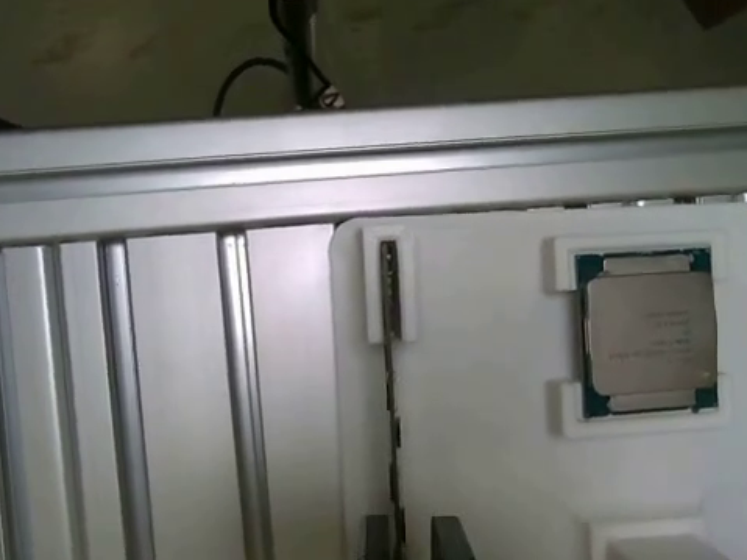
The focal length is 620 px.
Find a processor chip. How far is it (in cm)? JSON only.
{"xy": [646, 304], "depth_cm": 19.5}
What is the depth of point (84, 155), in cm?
20.3
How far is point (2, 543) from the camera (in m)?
0.202
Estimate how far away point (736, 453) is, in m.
0.210
